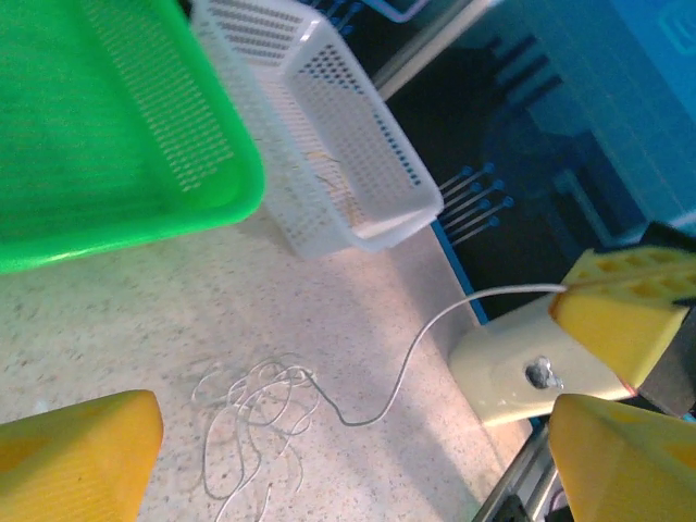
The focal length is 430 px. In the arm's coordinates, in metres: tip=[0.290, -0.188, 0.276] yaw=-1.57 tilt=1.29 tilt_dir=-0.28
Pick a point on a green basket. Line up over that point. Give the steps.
Green basket: at (126, 146)
Where the gripper would land: below the image
Error right in the image ≈ -0.062 m
Error up in the image ≈ 0.302 m
Image right, in the arm's axes = (cos(yaw), sin(yaw)) = (cos(-1.57), sin(-1.57)) = (0.001, -1.000)
Image up, in the arm's axes = (-sin(yaw), cos(yaw)) = (1.000, 0.001)
Move = error right × image right + error up × image up = -0.062 × (0.001, -1.000) + 0.302 × (1.000, 0.001) = (0.302, 0.062) m
Goal = tip + move = (0.290, -0.188) + (0.302, 0.062) = (0.592, -0.126) m
Length of the move = √(0.302² + 0.062²) = 0.308 m
Lined up to begin with (within 0.02 m)? 0.308 ≥ 0.02, so no
